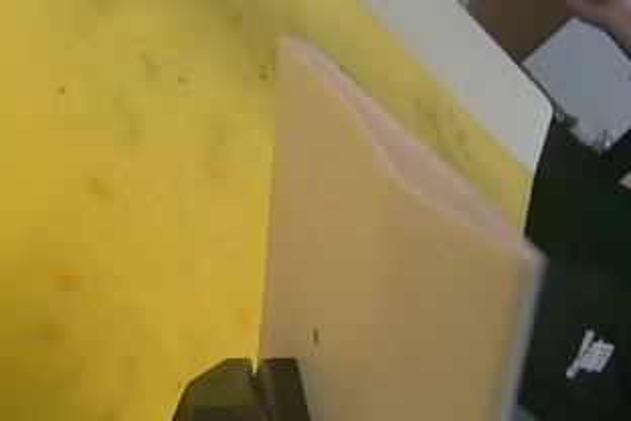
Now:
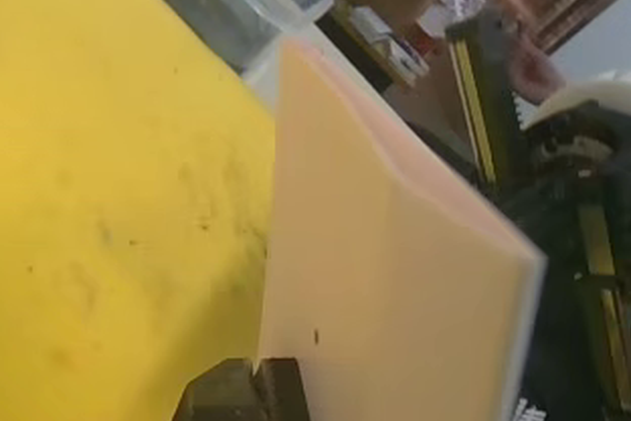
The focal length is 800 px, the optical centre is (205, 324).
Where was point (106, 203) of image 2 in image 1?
[150, 35]
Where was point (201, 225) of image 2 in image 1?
[260, 73]
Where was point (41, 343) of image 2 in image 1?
[78, 169]
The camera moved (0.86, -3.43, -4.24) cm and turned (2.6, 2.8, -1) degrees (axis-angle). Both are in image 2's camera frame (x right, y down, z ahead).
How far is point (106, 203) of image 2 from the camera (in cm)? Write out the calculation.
In image 1: (150, 35)
Lens distortion: small
Without the rotation = (150, 35) rotated by (-2.6, -2.8, 1) degrees = (116, 73)
Parallax in y = 73 - 203 = -130 px
Pixels from centre = 73 - 324 = -251 px
Depth = (focal length · move down - pixels from centre · move ahead) / parallax = (800 · (-3.43) - (-251) · (-4.24)) / (-130) = (-2744 - 1064.24) / (-130) = -3808.24 / (-130) = 29.3 cm
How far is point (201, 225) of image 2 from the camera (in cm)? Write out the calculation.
In image 1: (260, 73)
Lens distortion: small
Without the rotation = (260, 73) rotated by (-2.6, -2.8, 1) degrees = (224, 114)
Parallax in y = 114 - 225 = -111 px
Pixels from centre = 114 - 324 = -210 px
Depth = (focal length · move down - pixels from centre · move ahead) / parallax = (800 · (-3.43) - (-210) · (-4.24)) / (-111) = (-2744 - 890.4) / (-111) = -3634.4 / (-111) = 32.7 cm
